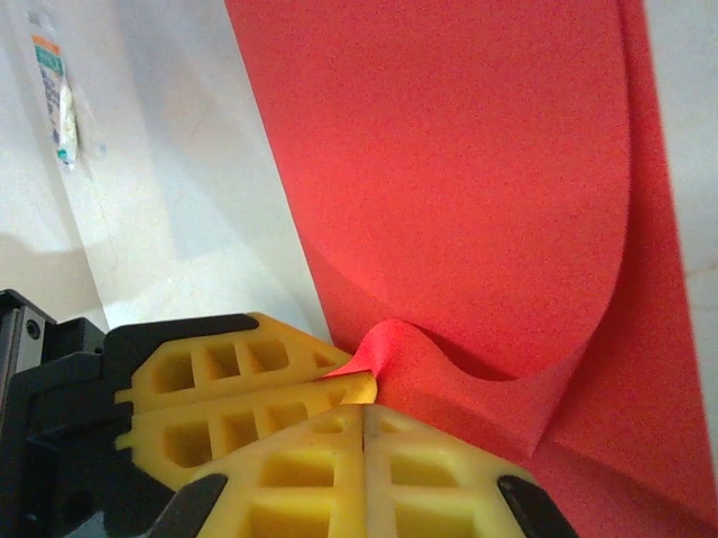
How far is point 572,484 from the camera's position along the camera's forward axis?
0.289ft

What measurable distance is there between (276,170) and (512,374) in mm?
94

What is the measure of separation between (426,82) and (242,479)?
7.8cm

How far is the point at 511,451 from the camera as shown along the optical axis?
0.317 feet

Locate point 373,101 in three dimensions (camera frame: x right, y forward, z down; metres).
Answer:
(0.004, 0.100, -0.038)

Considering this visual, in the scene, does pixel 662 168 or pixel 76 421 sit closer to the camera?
pixel 662 168

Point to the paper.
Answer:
[471,191]

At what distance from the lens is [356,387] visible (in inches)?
4.81

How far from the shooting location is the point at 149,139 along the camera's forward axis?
0.233 meters

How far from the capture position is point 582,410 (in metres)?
0.081

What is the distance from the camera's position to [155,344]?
115 mm

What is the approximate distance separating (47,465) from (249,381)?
0.047m

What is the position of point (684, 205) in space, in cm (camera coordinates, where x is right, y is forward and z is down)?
(4.5, 6.0, -0.9)

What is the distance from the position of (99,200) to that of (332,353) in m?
0.360

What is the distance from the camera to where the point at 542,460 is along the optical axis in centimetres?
9.2

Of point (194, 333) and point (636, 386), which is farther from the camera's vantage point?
point (194, 333)

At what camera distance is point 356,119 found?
0.106 metres

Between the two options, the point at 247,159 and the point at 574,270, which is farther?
the point at 247,159

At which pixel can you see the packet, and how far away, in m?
(56, 95), 0.362 m
